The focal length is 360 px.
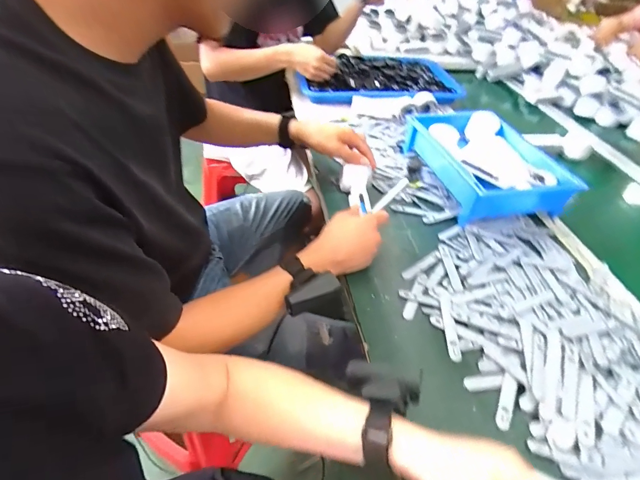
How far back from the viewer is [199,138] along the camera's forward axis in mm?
757

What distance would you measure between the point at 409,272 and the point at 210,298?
11.79 inches

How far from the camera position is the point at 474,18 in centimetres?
155.8

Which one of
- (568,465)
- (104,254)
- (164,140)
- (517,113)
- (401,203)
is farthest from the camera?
(517,113)

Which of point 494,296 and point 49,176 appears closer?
point 49,176

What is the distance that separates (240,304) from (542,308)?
0.415 metres

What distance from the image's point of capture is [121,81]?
36.0 cm

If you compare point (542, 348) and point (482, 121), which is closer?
point (542, 348)

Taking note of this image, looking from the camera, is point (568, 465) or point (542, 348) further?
point (542, 348)

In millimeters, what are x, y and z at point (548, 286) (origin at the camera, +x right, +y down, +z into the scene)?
(350, 71, 557)

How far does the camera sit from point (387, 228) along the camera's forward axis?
64.7 cm

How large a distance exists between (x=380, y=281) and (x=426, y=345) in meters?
0.111

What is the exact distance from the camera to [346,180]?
683mm

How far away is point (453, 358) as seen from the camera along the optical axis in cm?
45.9

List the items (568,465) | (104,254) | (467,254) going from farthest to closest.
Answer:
(467,254)
(568,465)
(104,254)

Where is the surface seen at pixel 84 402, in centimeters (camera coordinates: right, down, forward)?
(-12.5, 8.7, 19.4)

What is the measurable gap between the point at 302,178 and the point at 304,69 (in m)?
0.331

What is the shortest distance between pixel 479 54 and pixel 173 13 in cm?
136.4

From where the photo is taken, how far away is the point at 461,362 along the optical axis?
0.457m

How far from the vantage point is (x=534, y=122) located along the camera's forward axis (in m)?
1.282

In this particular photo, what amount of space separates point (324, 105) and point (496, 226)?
1.997 ft

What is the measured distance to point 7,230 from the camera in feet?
0.928

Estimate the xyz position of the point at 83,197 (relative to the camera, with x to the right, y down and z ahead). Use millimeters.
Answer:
(-198, -36, 305)
